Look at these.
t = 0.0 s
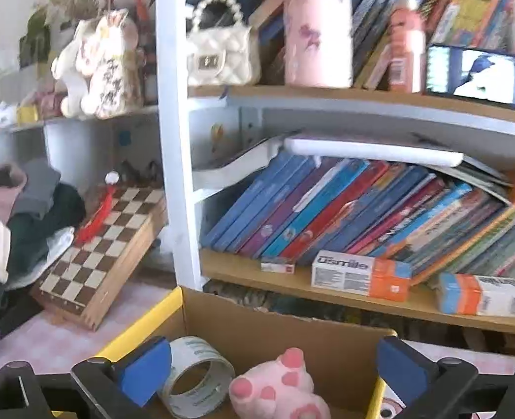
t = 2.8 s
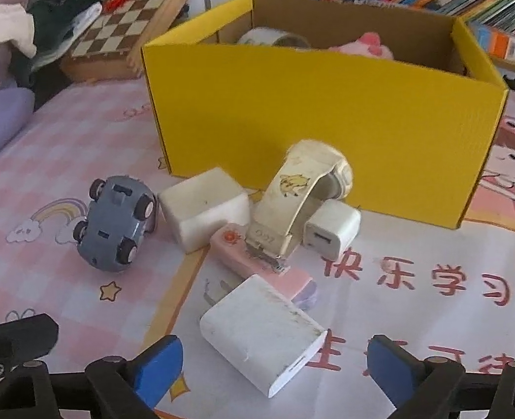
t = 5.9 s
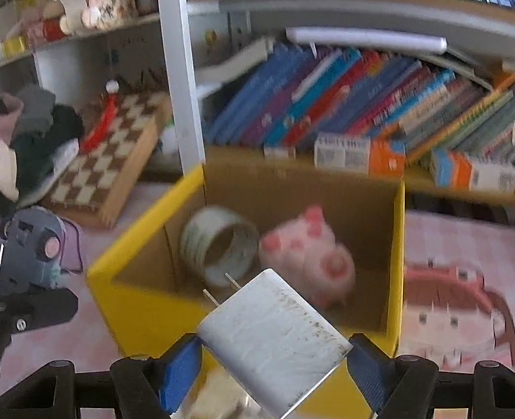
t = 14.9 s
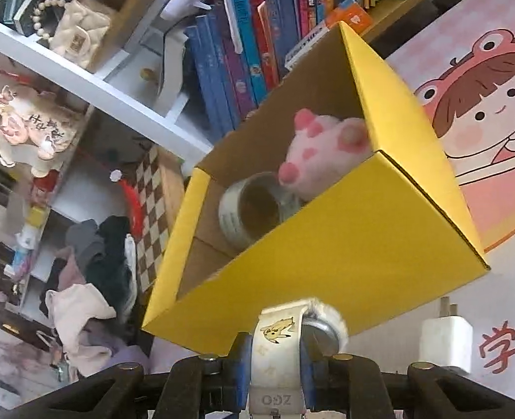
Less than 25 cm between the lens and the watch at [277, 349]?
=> yep
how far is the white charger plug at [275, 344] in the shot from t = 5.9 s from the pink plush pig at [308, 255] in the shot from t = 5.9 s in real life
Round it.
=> 24 cm
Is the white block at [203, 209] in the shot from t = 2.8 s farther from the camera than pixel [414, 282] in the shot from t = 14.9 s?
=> yep
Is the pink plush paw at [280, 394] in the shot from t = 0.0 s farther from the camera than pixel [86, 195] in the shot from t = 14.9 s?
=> nope
